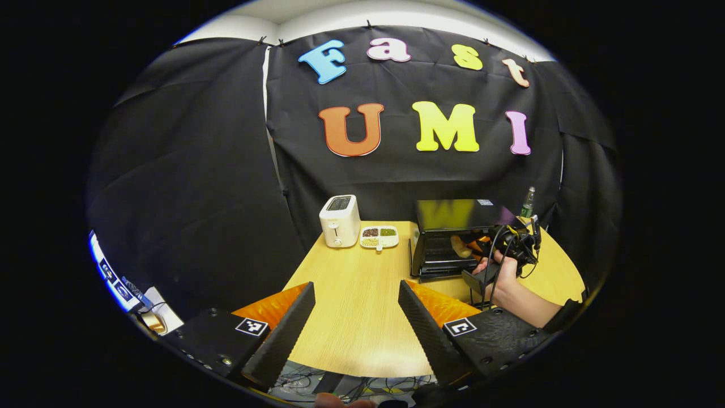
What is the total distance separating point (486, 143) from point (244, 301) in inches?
55.75

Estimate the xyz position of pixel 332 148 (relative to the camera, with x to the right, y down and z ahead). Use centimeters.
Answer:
(-13.7, -32.0, 80.1)

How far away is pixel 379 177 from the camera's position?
0.844 m

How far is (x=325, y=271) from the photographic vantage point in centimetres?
54.9

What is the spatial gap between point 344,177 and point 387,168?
0.212 metres

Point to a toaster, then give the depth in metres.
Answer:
(340, 221), 0.609 metres

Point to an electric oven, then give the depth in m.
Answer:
[453,229], 0.402 m

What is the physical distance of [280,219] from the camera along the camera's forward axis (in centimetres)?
84.0

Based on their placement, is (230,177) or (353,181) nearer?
(230,177)

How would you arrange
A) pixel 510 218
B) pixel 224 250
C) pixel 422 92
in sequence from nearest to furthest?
pixel 510 218
pixel 224 250
pixel 422 92

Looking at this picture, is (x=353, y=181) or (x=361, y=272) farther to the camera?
(x=353, y=181)

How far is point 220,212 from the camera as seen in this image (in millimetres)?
500

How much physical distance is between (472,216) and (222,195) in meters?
0.824

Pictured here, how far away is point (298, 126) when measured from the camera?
0.734 metres

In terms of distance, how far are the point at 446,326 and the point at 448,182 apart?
0.850 m

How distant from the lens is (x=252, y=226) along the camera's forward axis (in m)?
0.665

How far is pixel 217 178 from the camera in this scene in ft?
1.565

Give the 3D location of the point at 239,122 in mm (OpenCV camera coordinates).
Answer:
(-485, -386, 516)

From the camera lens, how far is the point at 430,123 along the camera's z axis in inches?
28.68
